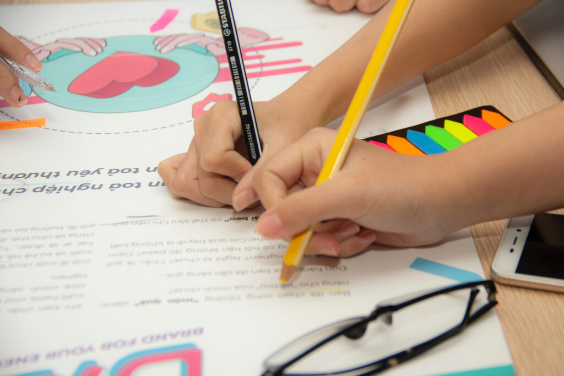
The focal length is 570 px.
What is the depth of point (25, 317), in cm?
31.5
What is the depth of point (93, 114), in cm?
43.4
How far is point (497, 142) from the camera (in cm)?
33.0
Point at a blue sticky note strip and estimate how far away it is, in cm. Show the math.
Position in the image: (444, 271)
Opposite edges: (411, 262), (482, 279)
Span in pixels = √((482 − 411)² + (279 − 262)²) = 73 px
Physical span ≈ 4.2 cm
Distance = focal length × physical span / span in pixels = 570 × 4.2 / 73 = 32.8 cm
